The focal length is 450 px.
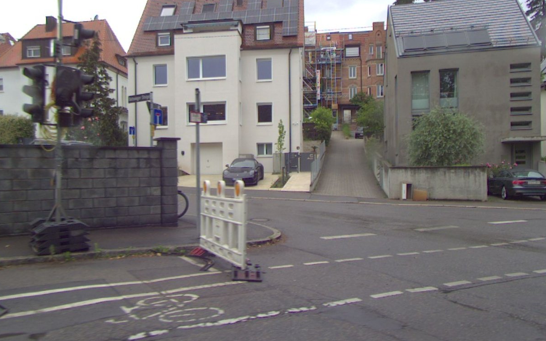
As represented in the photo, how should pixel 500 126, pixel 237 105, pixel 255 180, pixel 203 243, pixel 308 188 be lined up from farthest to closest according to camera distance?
pixel 237 105 → pixel 500 126 → pixel 255 180 → pixel 308 188 → pixel 203 243

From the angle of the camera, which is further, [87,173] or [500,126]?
[500,126]

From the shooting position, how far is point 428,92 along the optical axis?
2861cm

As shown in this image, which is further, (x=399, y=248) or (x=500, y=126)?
(x=500, y=126)

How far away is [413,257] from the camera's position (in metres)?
7.82

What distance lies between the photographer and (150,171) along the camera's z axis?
387 inches

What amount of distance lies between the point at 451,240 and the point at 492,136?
20.7m

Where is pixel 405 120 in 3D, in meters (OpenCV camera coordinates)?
(8.27, -3.00, 28.85)

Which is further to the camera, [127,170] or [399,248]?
[127,170]

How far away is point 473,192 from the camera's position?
20964mm

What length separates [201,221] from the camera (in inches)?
314

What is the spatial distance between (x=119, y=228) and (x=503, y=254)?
7367 millimetres

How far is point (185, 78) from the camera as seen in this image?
30.6 m

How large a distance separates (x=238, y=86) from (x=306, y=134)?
1365 centimetres

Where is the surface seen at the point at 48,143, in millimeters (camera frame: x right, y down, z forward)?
(-3852, -441, 7394)

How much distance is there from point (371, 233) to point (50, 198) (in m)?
6.94

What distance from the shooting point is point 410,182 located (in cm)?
2126

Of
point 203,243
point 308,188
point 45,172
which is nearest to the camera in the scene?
point 203,243

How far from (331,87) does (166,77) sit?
119ft

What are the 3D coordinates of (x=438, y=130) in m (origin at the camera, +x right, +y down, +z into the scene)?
(8.56, -2.00, 24.16)

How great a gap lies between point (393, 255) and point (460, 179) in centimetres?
1467

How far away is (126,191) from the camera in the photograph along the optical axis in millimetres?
9571

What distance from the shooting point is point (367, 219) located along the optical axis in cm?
1283
